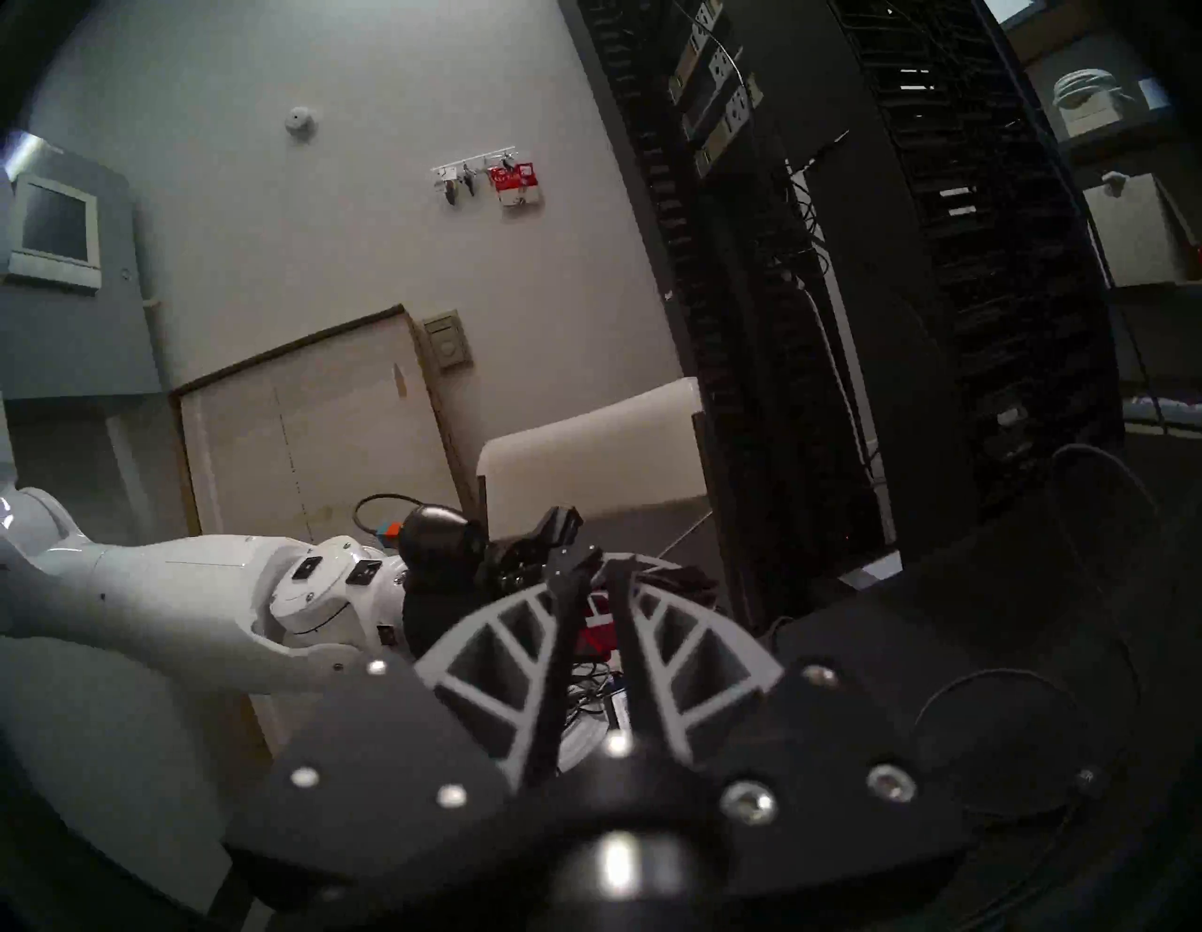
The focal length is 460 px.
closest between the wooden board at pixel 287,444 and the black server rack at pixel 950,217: The black server rack
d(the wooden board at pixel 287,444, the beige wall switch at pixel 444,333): 43.2 cm
